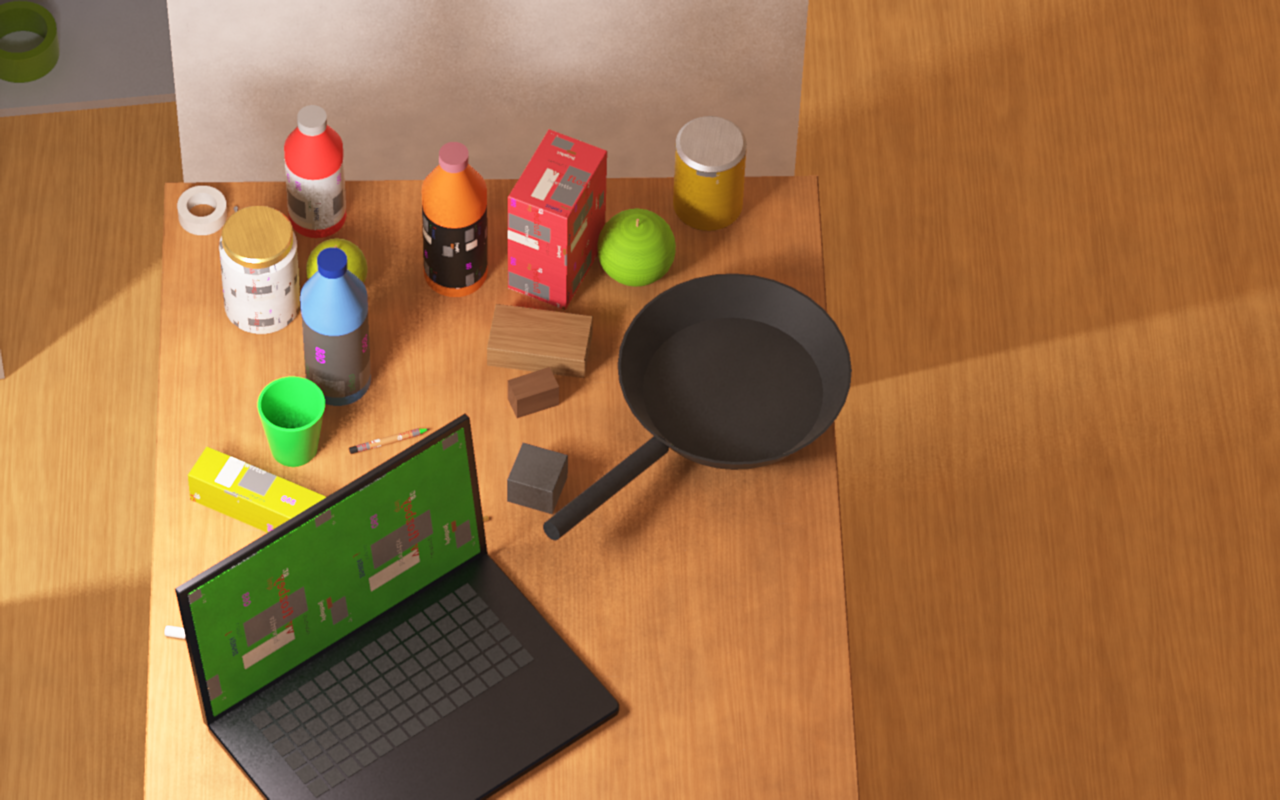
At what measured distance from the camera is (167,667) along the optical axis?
4.608 meters

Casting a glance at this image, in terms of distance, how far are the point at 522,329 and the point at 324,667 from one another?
0.443 m

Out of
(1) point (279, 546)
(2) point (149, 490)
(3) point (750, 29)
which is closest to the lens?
(1) point (279, 546)

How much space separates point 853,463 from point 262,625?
1.458 m

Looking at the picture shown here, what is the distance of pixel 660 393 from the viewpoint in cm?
480.6

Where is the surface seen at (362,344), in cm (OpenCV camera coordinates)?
(-28.1, -5.6, 472.9)

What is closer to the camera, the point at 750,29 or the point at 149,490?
the point at 750,29

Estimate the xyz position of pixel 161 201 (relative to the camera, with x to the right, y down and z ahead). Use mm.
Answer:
(-618, -256, 6031)

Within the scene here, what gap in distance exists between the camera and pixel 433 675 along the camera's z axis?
4594 millimetres

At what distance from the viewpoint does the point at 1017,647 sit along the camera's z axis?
18.608 feet

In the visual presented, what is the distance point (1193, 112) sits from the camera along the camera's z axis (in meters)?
6.155

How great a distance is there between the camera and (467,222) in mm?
4775

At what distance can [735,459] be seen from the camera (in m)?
4.761

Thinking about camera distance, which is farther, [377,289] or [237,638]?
[377,289]

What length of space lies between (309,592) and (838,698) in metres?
0.533

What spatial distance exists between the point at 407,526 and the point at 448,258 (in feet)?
1.220

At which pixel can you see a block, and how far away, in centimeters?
[533, 392], 476.8 centimeters

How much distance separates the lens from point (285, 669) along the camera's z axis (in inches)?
180.35
